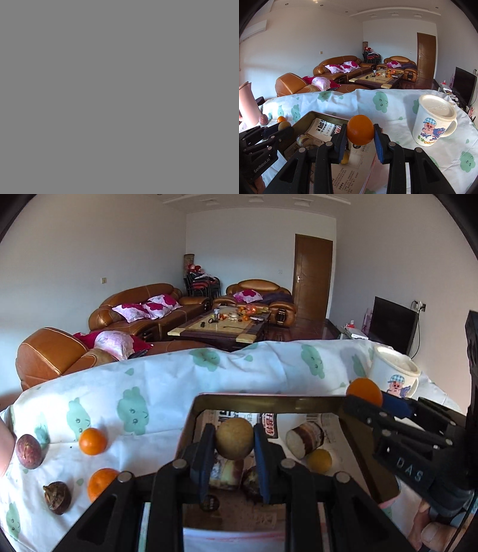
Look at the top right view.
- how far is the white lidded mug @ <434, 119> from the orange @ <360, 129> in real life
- about 13 centimetres
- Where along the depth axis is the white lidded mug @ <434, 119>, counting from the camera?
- about 12 centimetres
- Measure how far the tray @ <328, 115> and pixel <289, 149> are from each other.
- about 14 centimetres
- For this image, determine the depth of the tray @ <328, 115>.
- about 21 centimetres
